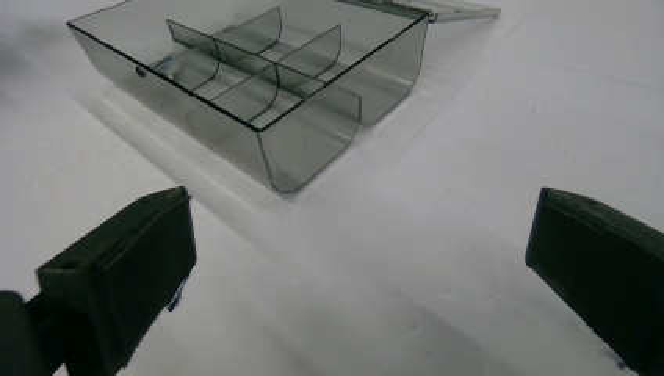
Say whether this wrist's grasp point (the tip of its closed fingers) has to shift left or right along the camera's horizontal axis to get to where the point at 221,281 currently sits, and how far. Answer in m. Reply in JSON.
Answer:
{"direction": "left", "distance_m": 0.052}

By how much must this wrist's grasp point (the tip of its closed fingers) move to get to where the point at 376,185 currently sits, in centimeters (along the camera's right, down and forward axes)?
(1.3, -0.8, 4.9)

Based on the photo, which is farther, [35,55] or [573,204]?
[35,55]

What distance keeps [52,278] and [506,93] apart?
8.71 inches

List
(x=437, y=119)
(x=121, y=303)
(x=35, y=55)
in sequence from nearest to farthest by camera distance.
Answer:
1. (x=121, y=303)
2. (x=437, y=119)
3. (x=35, y=55)

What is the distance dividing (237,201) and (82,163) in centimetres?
10.0

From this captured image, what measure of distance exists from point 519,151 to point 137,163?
20.1cm

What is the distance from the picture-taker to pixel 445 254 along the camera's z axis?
13.5cm

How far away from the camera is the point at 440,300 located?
123mm

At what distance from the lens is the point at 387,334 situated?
116mm

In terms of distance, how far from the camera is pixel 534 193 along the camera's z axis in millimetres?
152

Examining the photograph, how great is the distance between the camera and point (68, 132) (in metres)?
0.208

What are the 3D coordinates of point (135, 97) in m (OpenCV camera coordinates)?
(-0.128, -0.059, 0.221)

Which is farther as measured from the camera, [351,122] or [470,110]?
[470,110]

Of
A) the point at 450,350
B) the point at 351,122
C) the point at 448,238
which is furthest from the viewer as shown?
the point at 351,122

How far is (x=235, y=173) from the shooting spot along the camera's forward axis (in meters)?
0.174

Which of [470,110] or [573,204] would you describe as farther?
[470,110]

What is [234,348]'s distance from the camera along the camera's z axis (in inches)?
4.61

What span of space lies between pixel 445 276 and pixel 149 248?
0.103 meters

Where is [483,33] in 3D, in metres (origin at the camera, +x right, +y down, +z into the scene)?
(0.113, -0.115, 0.252)

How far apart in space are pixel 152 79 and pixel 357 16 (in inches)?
4.90

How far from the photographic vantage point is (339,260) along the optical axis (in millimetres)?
136

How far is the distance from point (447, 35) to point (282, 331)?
0.237m

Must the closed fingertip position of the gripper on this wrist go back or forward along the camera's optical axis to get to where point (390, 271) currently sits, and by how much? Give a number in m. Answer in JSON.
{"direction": "forward", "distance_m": 0.019}

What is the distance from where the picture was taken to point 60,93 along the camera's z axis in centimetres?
24.0

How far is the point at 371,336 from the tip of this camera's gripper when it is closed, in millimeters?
45

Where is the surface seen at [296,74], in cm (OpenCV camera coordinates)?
(-1.9, -6.1, 18.3)
